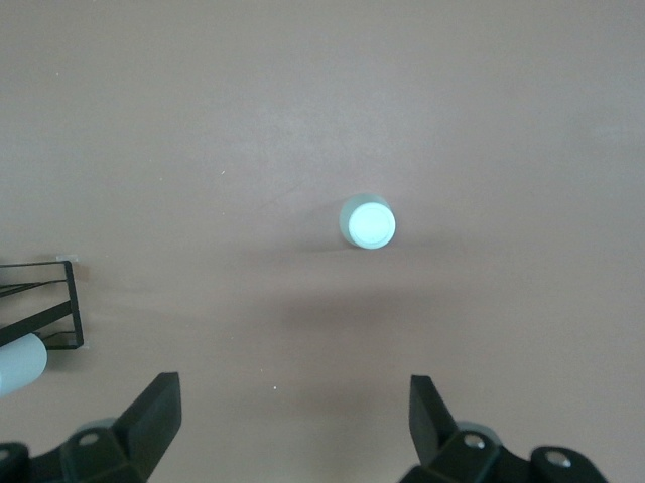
To point right at the light blue cup at pixel [366, 220], the image-frame shift for the gripper is up.
Aligning the TCP with the light blue cup at pixel [366, 220] requires a shift to the right.
The approach-axis offset between the TCP and the light blue cup at pixel [366, 220] is 30.9 cm.
